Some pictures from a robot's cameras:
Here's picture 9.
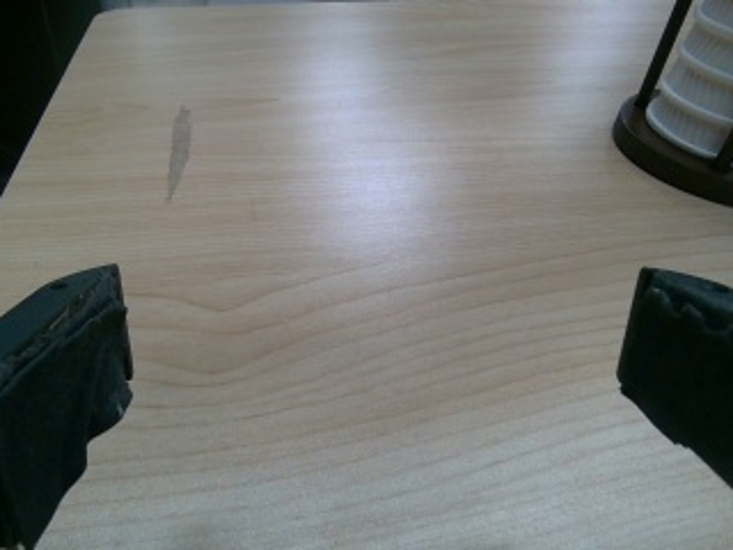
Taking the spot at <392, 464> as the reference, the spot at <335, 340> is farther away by 28mm.
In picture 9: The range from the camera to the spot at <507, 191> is 227mm.
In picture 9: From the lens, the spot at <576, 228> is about 211mm away.
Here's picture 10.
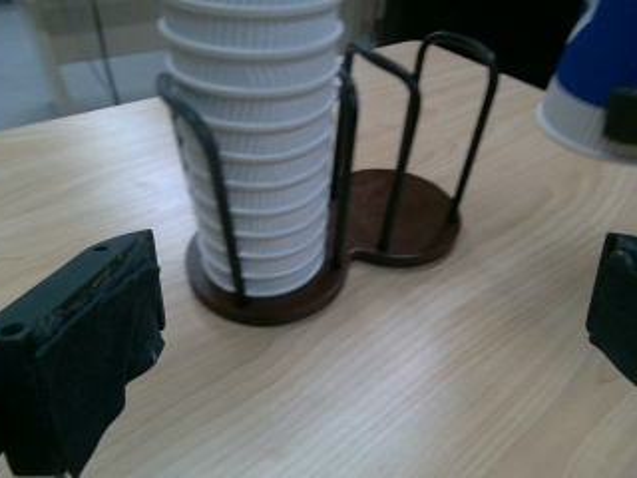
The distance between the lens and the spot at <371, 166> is 394mm.
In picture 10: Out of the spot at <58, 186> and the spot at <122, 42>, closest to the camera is the spot at <58, 186>.
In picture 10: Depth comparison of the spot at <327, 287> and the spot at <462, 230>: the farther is the spot at <462, 230>.
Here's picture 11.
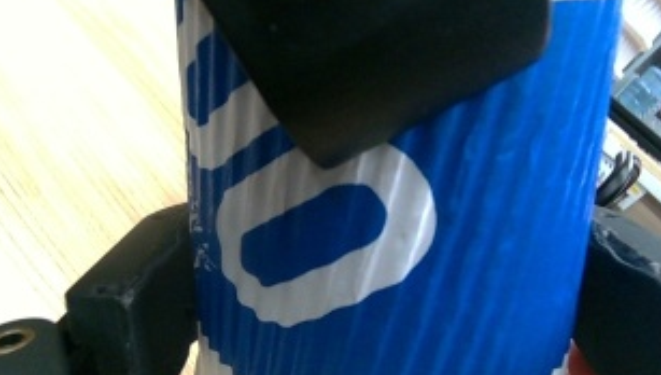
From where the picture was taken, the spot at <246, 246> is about 61mm away.
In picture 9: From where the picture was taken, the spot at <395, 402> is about 143mm away.
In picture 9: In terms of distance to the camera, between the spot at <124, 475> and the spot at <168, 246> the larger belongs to the spot at <168, 246>.
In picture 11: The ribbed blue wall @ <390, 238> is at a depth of 53mm.
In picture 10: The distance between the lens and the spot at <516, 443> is 210mm.
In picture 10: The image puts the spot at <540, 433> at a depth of 214mm.
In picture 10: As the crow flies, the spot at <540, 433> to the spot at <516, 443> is 15mm.
